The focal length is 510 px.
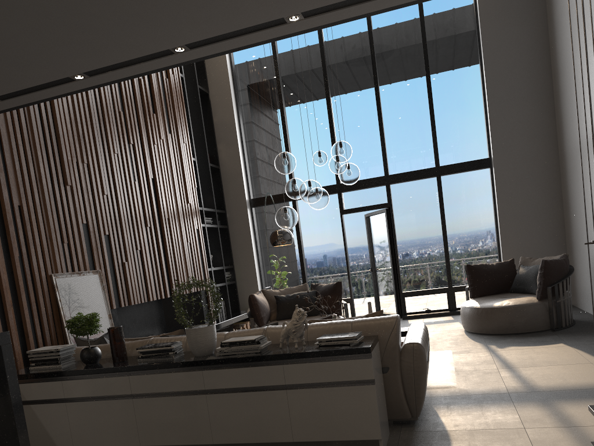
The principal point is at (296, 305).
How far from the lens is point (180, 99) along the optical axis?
781 centimetres

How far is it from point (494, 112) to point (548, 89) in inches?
32.3

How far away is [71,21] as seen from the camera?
2622mm

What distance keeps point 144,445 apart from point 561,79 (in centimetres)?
747

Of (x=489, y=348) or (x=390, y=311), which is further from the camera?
(x=390, y=311)

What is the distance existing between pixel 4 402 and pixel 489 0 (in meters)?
8.85

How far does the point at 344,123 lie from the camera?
8.99 m

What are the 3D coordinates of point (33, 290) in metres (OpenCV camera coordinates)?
(-2.42, -0.14, 4.67)

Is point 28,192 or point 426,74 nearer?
point 28,192

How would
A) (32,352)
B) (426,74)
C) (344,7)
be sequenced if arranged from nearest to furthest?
1. (344,7)
2. (32,352)
3. (426,74)

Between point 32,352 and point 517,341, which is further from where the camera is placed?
point 517,341

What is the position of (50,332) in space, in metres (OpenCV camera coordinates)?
(-2.33, 0.25, 4.80)

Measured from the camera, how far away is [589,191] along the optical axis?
654 cm

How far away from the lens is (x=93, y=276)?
541cm

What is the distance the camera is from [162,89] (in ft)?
24.1

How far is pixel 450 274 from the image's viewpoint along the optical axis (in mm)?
8713

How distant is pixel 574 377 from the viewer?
4.26m

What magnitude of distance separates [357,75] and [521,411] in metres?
7.07

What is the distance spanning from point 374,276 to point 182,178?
4.11 meters

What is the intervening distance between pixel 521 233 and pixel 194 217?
5.22 meters

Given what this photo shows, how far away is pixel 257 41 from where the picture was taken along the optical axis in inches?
124

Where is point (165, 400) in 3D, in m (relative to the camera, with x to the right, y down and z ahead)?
(-0.92, 0.66, 3.53)

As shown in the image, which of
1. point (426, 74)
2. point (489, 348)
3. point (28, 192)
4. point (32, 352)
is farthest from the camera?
point (426, 74)
